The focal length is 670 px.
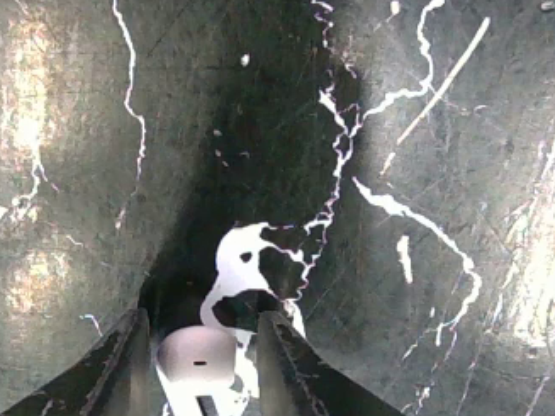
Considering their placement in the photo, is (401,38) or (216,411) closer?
(401,38)

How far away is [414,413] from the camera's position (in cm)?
15.9

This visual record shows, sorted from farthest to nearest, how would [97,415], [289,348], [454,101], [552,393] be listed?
[552,393], [454,101], [289,348], [97,415]

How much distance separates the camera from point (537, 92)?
13.8 cm

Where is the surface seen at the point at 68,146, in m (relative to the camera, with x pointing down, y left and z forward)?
(-0.013, 0.044, 0.137)

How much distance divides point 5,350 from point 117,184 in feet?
0.17

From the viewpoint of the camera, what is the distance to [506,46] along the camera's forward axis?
0.442ft

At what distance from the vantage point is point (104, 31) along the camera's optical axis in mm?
130

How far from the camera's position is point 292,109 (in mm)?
136

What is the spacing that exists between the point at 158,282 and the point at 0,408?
5.3cm

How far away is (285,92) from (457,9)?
0.117ft

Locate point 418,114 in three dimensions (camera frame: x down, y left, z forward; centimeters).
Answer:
(-1.9, -2.8, 13.8)

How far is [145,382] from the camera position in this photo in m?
0.14

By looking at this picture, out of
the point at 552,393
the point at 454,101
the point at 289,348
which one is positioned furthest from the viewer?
the point at 552,393

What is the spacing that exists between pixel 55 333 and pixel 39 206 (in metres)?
0.03

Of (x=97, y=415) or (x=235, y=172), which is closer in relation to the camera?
(x=97, y=415)

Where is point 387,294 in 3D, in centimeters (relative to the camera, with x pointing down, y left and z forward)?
(1.9, -2.4, 15.0)

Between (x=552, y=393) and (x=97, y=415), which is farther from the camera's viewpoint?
(x=552, y=393)

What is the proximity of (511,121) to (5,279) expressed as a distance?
11.3 centimetres

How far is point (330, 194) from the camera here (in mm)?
142

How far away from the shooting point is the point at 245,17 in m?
0.13

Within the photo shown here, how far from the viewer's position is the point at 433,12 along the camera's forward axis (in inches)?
5.21

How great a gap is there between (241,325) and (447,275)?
1.83 inches
